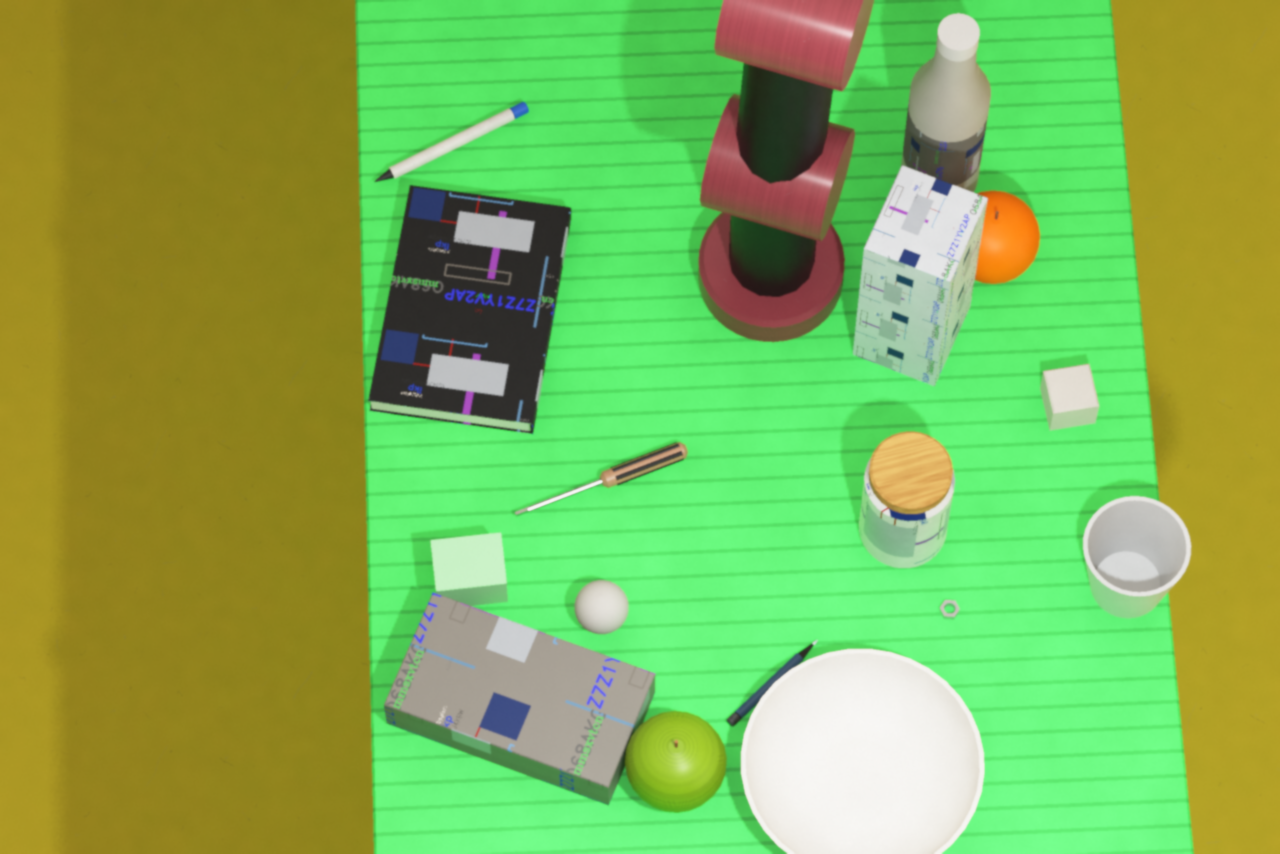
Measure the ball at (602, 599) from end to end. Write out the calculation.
True size ≈ 3.9 cm
Edge pixels: (602, 580), (602, 634)
Size in the image = 634 − 580 = 54 px
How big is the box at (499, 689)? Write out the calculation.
True size ≈ 17.5 cm
Edge pixels: (405, 655), (630, 738)
Size in the image = √((630 − 405)² + (738 − 655)²) = 240 px
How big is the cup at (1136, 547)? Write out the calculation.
True size ≈ 8.3 cm
Edge pixels: (1128, 497), (1147, 611)
Size in the image = √((1147 − 1128)² + (611 − 497)²) = 116 px
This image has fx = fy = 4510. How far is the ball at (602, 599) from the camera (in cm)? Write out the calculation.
Distance from the camera = focal length × true size ÷ size in the image = 4510 × 3.9 ÷ 54 = 325.7 cm
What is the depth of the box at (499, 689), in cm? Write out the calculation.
Distance from the camera = focal length × true size ÷ size in the image = 4510 × 17.5 ÷ 240 = 328.9 cm
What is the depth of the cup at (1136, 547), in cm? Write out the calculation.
Distance from the camera = focal length × true size ÷ size in the image = 4510 × 8.3 ÷ 116 = 322.7 cm
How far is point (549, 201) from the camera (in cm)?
345.3
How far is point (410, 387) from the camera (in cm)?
337.0
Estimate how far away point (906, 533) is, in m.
3.264
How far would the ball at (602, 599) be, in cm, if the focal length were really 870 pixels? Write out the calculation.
Distance from the camera = focal length × true size ÷ size in the image = 870 × 3.9 ÷ 54 = 62.8 cm
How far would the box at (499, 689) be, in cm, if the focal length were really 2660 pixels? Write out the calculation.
Distance from the camera = focal length × true size ÷ size in the image = 2660 × 17.5 ÷ 240 = 194.0 cm
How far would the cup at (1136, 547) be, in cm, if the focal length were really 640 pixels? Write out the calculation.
Distance from the camera = focal length × true size ÷ size in the image = 640 × 8.3 ÷ 116 = 45.8 cm
